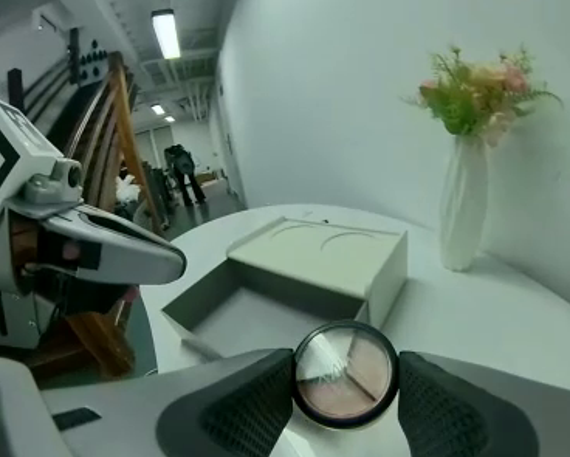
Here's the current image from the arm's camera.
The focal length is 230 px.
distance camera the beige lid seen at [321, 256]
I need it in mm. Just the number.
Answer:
311
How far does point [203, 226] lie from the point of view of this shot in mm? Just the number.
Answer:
773
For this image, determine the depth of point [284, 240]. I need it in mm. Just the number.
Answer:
378
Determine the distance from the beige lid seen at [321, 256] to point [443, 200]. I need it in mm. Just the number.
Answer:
197
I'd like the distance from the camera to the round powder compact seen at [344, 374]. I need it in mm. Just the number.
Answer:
88
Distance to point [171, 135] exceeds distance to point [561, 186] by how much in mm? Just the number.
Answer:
4635
